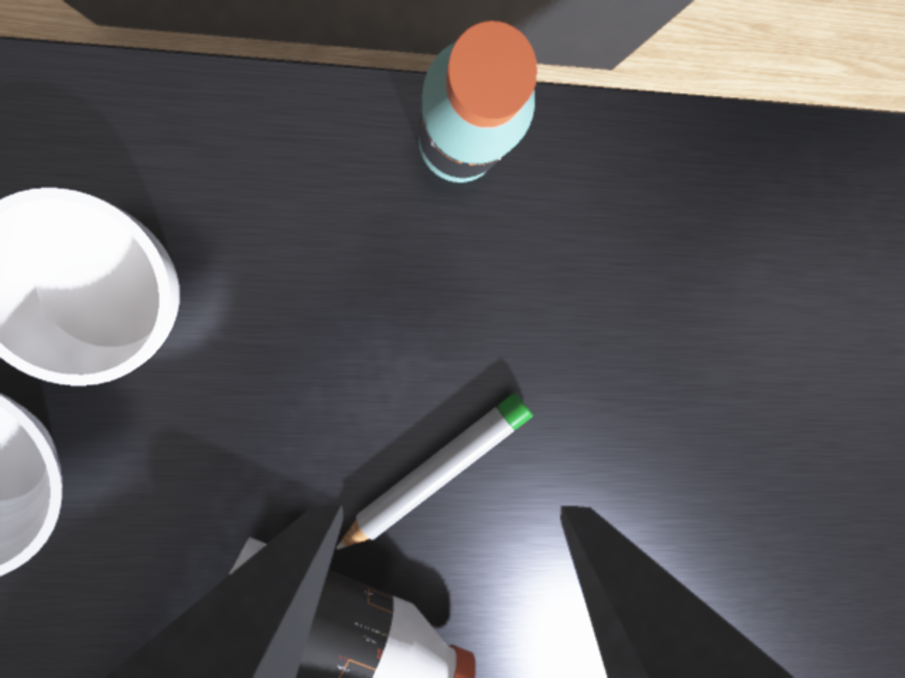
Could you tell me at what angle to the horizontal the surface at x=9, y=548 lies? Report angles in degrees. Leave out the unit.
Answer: 56
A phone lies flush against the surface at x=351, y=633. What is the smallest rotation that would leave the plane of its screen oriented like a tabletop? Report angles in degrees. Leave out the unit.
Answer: 43
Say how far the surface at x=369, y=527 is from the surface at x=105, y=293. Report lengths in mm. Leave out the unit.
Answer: 194
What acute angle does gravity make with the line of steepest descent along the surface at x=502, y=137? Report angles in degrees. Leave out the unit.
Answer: 26
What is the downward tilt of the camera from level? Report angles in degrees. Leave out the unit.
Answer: 77
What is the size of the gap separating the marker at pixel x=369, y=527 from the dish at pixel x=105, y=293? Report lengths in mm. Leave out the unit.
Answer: 146
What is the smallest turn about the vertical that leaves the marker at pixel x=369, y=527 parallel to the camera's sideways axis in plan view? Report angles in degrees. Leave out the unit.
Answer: 38
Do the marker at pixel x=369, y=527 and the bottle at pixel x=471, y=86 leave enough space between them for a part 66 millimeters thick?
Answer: yes
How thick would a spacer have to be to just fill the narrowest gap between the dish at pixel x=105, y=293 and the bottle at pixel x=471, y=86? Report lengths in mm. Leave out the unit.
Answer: 136
